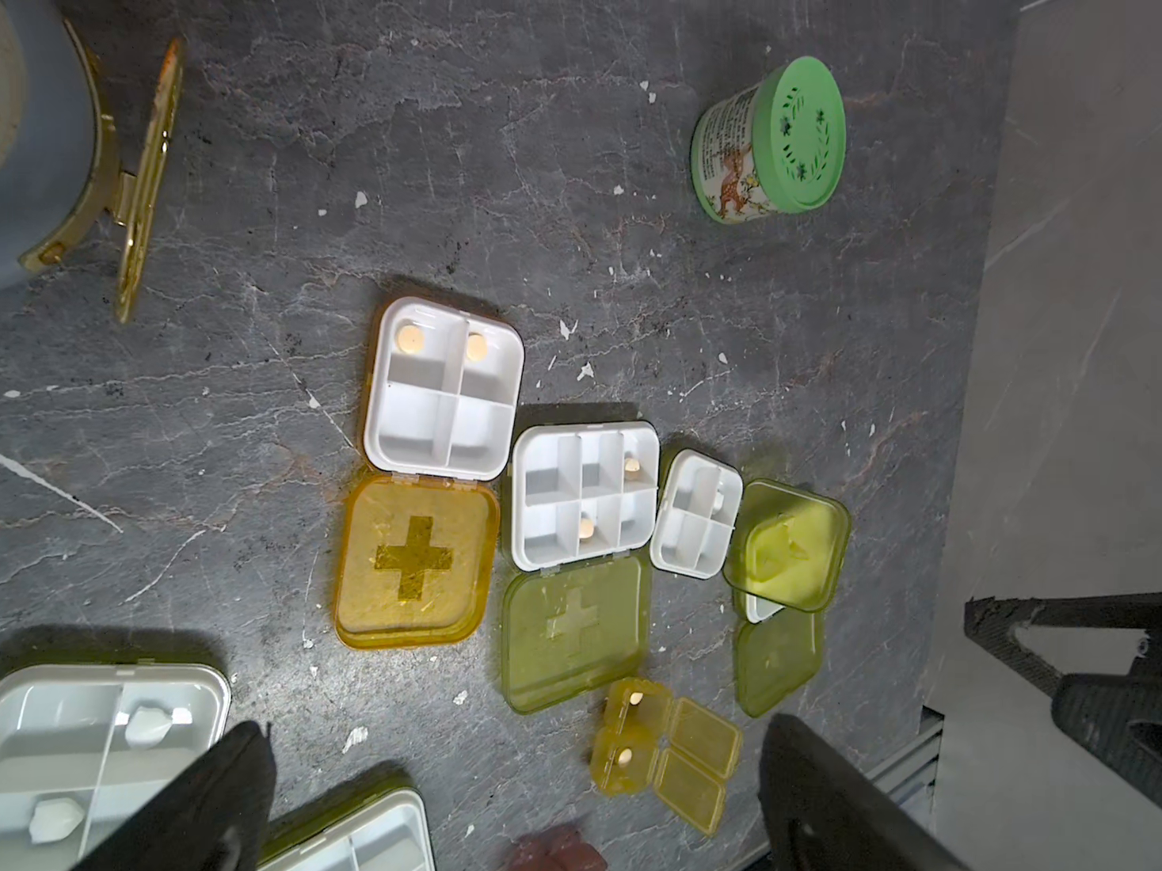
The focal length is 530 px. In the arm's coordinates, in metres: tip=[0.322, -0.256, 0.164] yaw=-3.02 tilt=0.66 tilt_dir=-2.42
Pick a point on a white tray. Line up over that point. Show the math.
White tray: pixel (440, 413)
Where the gripper would land: (321, 550)
Offset right in the picture ≈ 0.045 m
Offset up in the picture ≈ 0.052 m
Picture right, in the arm's axes = (cos(yaw), sin(yaw)) = (cos(-3.02), sin(-3.02)) = (-0.993, -0.121)
Picture up, in the arm's axes = (-sin(yaw), cos(yaw)) = (0.121, -0.993)
Move = offset right × picture right + offset up × picture up = 0.045 × (-0.993, -0.121) + 0.052 × (0.121, -0.993) = (-0.038, -0.057) m
Target = tip + move = (0.322, -0.256) + (-0.038, -0.057) = (0.284, -0.313) m
Length of the move = √((-0.038)² + (-0.057)²) = 0.069 m
Already lined up (within 0.02 m)? 0.069 ≥ 0.02, so no
